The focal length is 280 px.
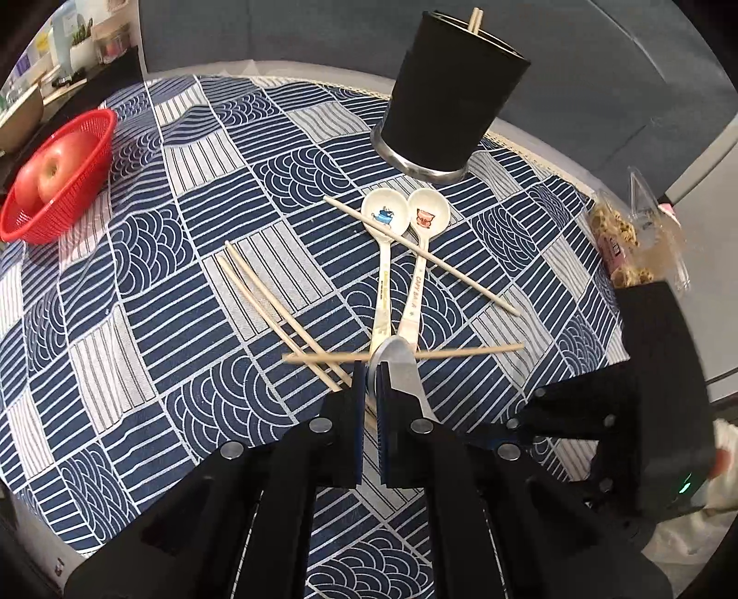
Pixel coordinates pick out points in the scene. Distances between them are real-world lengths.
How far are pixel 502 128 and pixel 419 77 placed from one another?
0.292m

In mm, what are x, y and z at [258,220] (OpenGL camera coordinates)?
(-85, 62, -206)

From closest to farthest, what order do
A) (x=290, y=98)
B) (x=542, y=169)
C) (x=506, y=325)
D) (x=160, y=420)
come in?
(x=160, y=420) < (x=506, y=325) < (x=290, y=98) < (x=542, y=169)

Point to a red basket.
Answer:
(69, 171)

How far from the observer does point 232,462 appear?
0.201 ft

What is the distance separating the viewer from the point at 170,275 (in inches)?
6.74

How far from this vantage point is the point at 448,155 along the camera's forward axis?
0.247m

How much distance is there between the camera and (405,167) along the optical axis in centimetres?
26.1

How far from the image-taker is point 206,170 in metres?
0.212

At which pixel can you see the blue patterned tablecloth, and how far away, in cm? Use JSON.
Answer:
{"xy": [184, 277], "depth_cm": 17.4}

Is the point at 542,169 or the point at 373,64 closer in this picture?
the point at 373,64

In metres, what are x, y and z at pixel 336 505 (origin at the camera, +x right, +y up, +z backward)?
(-0.019, -0.129, -0.143)

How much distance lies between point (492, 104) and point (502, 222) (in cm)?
12.9

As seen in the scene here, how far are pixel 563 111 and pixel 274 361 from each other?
1.843 ft

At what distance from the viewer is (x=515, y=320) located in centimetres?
22.8

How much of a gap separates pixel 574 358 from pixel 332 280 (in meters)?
0.251

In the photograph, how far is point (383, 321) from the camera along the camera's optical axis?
0.614 ft

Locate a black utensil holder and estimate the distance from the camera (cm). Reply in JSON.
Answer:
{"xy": [447, 102], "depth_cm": 19.1}

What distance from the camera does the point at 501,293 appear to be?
0.773 ft

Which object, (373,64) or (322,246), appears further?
(373,64)

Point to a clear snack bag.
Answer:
(632, 240)
